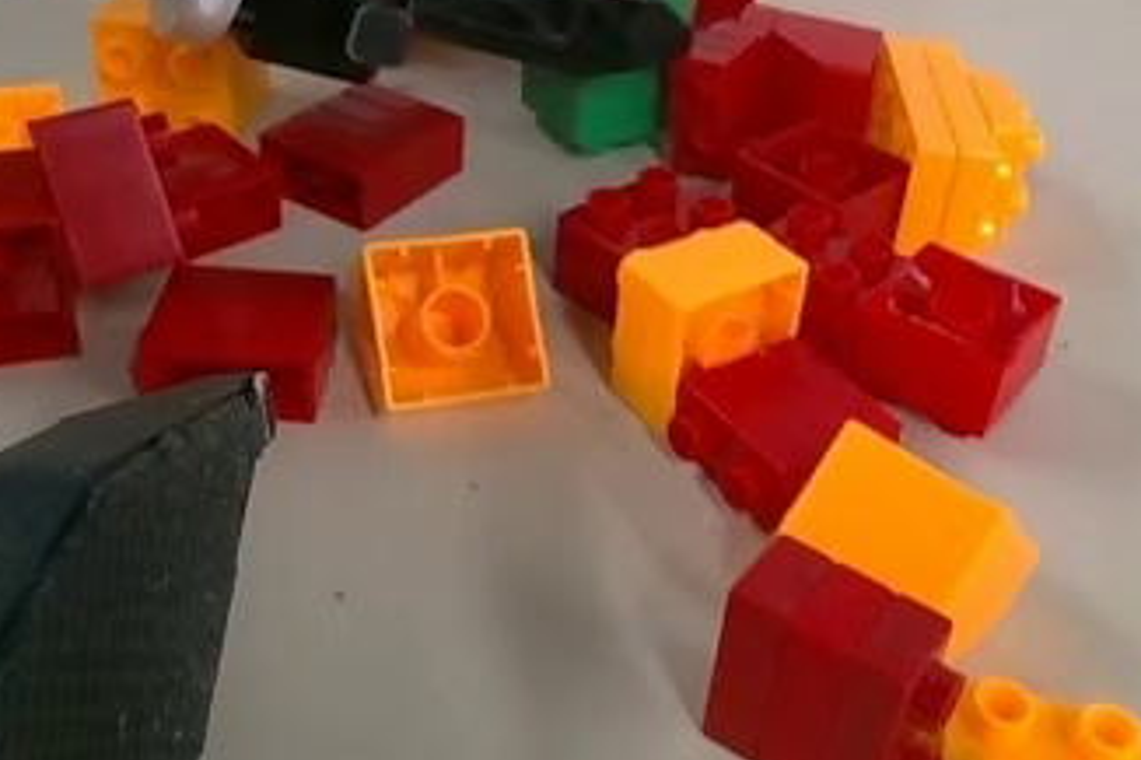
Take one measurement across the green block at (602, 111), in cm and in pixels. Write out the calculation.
True size ≈ 3.4 cm
Opposite edges: (528, 109), (658, 113)
Size in the image = √((658 - 528)² + (113 - 109)²) = 130 px
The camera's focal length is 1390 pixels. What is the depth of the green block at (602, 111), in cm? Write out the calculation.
Distance = focal length × true size / size in the image = 1390 × 3.4 / 130 = 36.4 cm
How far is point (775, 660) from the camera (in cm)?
20.3
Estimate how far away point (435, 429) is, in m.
0.272
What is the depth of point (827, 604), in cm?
20.2
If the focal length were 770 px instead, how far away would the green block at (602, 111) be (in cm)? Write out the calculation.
Distance = focal length × true size / size in the image = 770 × 3.4 / 130 = 20.1 cm
